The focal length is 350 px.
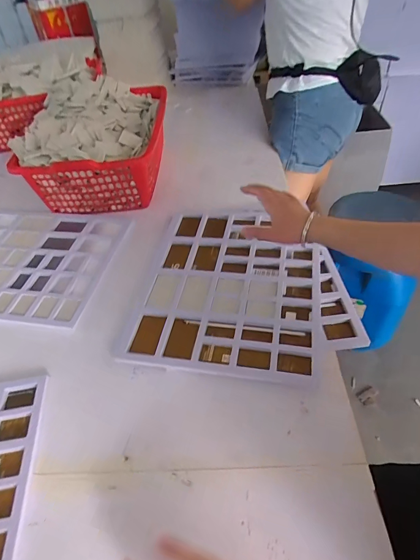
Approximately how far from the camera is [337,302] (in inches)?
25.62

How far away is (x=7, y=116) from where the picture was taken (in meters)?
1.10

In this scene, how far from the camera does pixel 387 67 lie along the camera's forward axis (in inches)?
43.85

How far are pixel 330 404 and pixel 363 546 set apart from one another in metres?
0.17

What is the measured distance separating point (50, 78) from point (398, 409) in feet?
5.28

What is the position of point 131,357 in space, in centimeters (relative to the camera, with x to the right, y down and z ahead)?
(-13.7, 13.5, 60.4)

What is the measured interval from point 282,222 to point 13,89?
3.410 feet

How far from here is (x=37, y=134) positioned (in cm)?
80.6

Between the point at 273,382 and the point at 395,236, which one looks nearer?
the point at 395,236

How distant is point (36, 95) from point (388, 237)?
108.1 cm

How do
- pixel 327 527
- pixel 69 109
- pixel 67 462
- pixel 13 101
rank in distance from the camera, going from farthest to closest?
pixel 13 101 → pixel 69 109 → pixel 67 462 → pixel 327 527

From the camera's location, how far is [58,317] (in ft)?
2.24

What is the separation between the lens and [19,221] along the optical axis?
919mm

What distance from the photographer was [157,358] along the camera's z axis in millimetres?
592

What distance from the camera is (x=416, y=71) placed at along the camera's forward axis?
120.0cm

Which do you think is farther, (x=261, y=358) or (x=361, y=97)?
(x=361, y=97)

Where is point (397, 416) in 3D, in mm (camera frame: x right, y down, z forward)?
(640, 466, 1187)

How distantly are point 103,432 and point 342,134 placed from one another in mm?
1020

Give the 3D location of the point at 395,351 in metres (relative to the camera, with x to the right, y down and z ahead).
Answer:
(0.699, 0.272, 1.310)

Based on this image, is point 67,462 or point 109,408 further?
point 109,408

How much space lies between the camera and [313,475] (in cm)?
47.0

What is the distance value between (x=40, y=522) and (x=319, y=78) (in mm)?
1098

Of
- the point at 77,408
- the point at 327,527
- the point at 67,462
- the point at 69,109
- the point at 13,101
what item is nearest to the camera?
the point at 327,527
